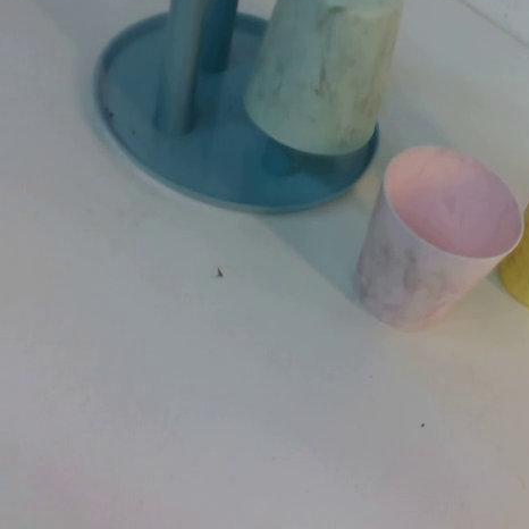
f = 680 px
(1) Please estimate the real-world length of the pink cup, taking its longest visible dimension. I need it in mm.
Solution: About 104mm.
(2) Tell me if the pink cup would slide into a 30mm opening without touching the sides. True or false?
Solution: false
